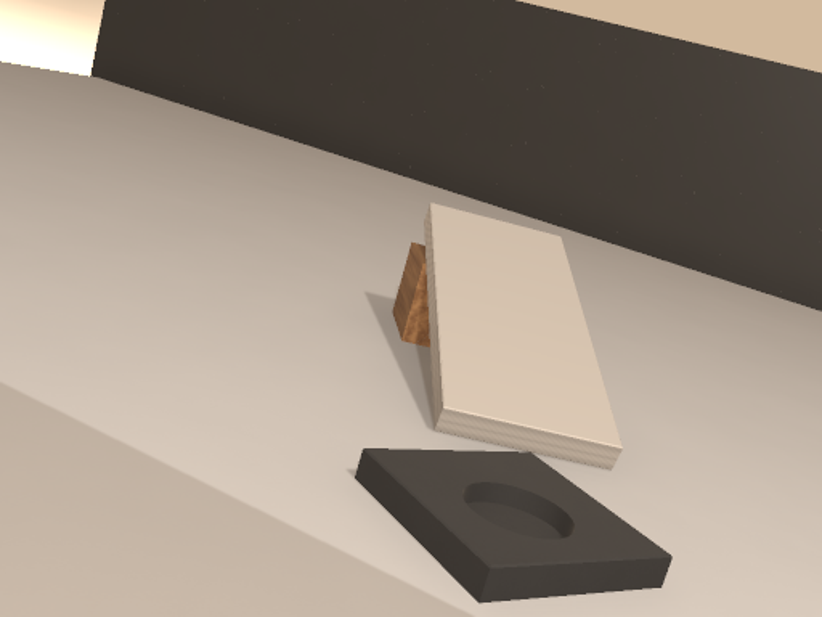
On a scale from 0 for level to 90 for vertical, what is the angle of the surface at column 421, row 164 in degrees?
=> 90
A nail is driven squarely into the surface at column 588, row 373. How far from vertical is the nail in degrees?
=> 18
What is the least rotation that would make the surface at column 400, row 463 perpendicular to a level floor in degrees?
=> 90
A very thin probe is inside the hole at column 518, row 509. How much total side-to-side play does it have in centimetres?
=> 3.1
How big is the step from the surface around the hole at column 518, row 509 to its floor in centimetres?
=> 0.6
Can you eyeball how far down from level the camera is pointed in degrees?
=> 13
